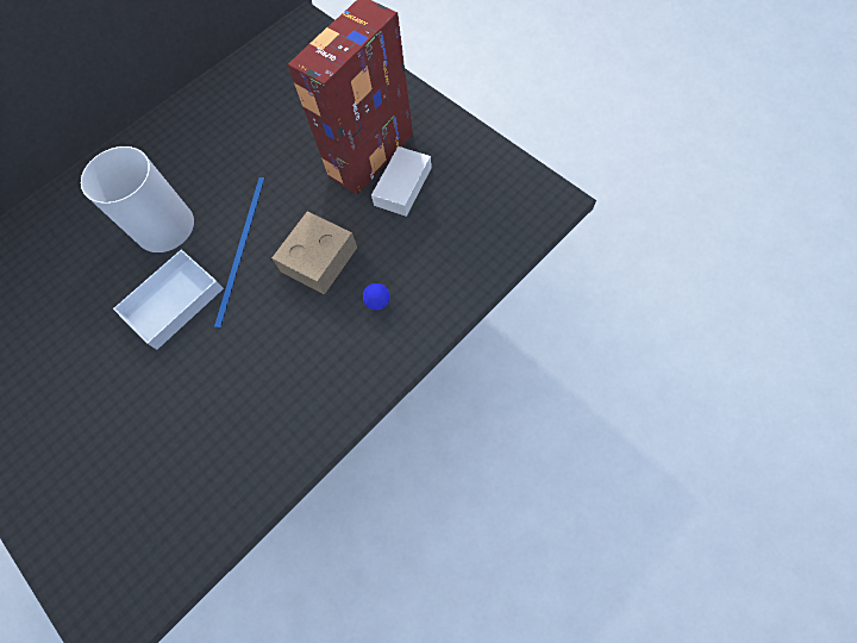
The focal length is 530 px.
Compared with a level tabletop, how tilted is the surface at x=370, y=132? About 90°.
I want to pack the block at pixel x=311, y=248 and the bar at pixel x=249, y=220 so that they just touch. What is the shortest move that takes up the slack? About 75 millimetres.
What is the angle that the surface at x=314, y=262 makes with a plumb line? About 90°.
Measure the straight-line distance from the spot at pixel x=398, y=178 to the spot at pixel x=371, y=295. About 231 millimetres.
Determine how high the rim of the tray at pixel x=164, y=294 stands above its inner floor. About 26 millimetres.
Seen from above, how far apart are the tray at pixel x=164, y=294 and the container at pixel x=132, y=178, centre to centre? About 156 millimetres.
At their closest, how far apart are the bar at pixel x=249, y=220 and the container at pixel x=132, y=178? About 94 millimetres.
